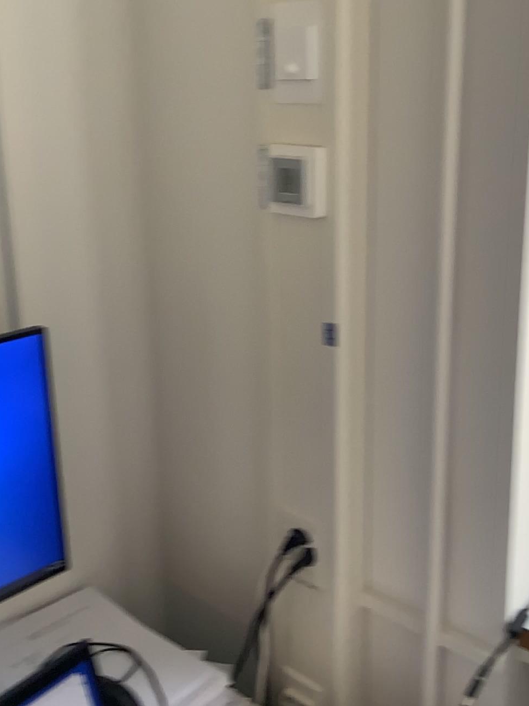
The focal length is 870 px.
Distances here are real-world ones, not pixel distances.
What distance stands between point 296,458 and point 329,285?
0.25 meters

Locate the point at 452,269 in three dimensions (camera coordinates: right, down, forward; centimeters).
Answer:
(22, -10, 101)

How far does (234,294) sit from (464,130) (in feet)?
1.51

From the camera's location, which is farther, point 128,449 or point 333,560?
point 128,449

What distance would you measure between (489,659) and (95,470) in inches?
26.2

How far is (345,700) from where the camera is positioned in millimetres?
1251

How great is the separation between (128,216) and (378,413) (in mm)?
518

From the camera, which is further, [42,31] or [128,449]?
[128,449]

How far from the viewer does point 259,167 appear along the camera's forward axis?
1.18m

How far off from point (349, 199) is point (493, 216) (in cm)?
17

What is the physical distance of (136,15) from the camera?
50.4 inches

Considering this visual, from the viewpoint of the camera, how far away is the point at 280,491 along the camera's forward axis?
1.23 m

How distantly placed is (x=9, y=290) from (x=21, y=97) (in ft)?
0.86

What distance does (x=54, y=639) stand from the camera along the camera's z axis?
1305mm

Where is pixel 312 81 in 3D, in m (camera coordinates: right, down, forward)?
(0.06, -0.32, 1.01)

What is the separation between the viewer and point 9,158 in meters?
1.18

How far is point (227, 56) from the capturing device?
118 cm

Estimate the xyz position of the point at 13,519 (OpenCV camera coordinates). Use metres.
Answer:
(-0.31, 0.20, 1.10)

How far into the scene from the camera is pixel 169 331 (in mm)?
1417

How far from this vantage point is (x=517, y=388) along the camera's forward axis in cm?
100
